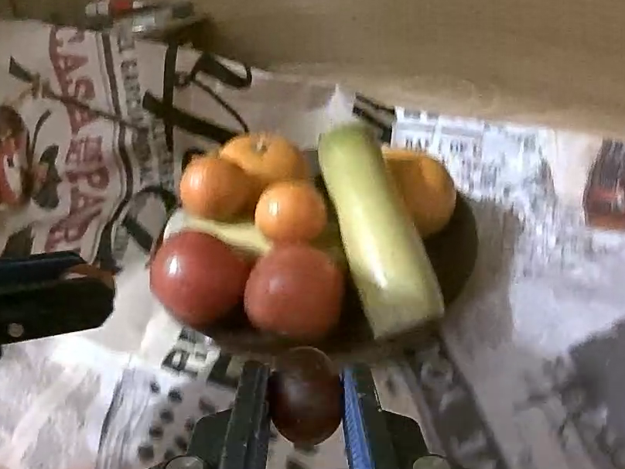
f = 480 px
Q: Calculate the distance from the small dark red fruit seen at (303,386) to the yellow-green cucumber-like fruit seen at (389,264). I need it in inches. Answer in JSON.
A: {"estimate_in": 3.9}
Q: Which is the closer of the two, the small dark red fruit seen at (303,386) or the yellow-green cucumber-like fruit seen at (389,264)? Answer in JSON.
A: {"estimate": "small dark red fruit"}
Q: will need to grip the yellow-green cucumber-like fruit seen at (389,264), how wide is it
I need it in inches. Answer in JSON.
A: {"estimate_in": 1.3}
